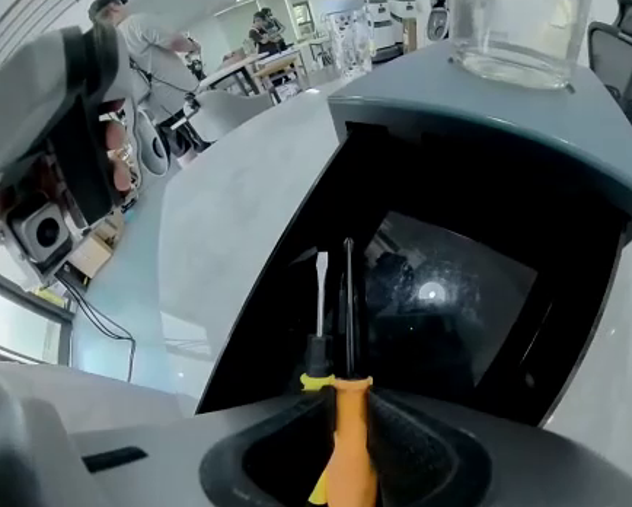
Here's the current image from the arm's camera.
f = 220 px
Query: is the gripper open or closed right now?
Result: it's closed around the screwdriver handles.
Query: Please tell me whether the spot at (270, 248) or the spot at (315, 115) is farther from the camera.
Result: The spot at (315, 115).
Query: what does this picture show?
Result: a wrist camera view of a black gripper holding screwdrivers with orange and yellow handles over a dark open box, with a busy workspace behind.
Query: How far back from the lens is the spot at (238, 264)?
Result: 28.0 centimeters.
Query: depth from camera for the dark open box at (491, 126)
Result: 5.8 centimeters.
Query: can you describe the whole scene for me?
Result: black gripper fingers at the bottom hold an orange-handled and a yellow-handled screwdriver, pointing over a dark open container on a pale surface. a clear glass container sits on the grey ledge at the top right, and another device with a camera is held up on the left. in the background there are people, tables and chairs in a bright room.
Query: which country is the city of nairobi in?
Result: nairobi is in kenya.
